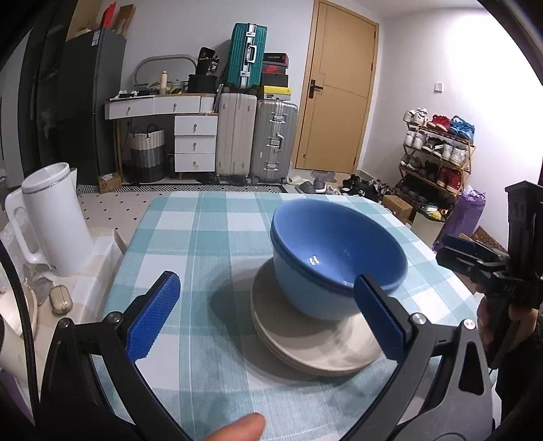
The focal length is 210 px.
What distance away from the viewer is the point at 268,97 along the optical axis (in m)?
1.936

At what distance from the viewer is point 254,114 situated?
6.169 feet

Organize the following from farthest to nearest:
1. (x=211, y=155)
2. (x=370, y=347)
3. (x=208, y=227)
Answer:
(x=211, y=155)
(x=208, y=227)
(x=370, y=347)

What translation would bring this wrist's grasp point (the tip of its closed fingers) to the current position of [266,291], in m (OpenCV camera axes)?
(0.001, 0.080, 0.157)

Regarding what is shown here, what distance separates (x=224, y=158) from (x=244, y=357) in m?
2.019

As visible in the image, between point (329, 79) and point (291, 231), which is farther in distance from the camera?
point (329, 79)

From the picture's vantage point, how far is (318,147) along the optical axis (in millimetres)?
2898

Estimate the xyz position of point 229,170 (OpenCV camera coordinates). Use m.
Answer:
(-0.379, -0.447, 2.137)

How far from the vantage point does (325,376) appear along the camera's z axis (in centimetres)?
18.9

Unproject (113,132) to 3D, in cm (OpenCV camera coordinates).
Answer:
(-172.7, -91.5, 176.7)

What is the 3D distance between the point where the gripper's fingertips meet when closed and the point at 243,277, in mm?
262

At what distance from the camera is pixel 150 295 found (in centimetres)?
8.1

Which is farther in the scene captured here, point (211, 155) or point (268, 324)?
point (211, 155)

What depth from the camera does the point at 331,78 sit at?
236.3 centimetres

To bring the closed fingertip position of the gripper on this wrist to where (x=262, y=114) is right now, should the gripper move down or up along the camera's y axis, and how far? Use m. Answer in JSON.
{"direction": "up", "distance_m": 1.006}

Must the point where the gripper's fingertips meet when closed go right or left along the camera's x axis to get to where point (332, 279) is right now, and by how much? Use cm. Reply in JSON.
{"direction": "right", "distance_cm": 6.5}

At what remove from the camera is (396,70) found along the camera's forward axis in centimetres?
197.2

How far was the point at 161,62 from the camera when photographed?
5.788 feet

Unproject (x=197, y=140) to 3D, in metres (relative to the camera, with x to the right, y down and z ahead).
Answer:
(-0.688, -0.719, 1.912)

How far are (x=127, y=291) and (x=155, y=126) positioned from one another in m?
2.418

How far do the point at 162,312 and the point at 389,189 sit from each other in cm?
274.3

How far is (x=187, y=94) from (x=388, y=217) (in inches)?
75.15

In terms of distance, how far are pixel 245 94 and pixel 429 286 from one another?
6.610 feet

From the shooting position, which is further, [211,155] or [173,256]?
[211,155]

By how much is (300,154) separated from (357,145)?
3.277 ft

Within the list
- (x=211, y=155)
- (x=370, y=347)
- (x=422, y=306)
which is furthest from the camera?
(x=211, y=155)

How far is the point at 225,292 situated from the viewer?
1.099 ft
